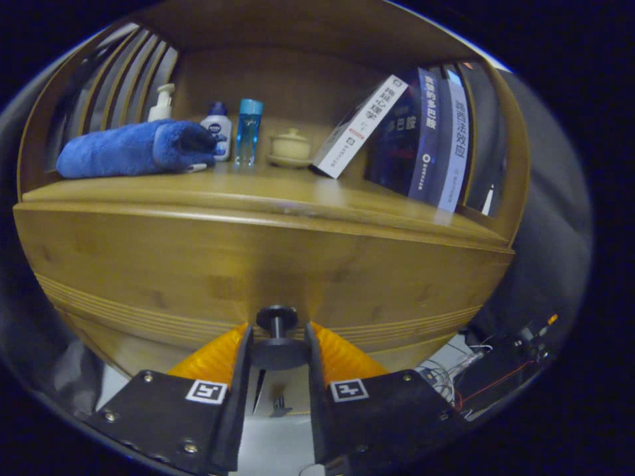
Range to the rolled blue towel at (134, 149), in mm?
About 116 millimeters from the camera.
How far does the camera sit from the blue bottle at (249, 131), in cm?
It's roughly 31 centimeters from the lens.
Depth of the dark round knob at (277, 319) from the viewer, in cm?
Close to 13 centimeters.
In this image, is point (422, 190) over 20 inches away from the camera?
No.
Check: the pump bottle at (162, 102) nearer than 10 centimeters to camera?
No.
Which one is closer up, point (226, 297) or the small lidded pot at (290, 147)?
It looks like point (226, 297) is nearer.
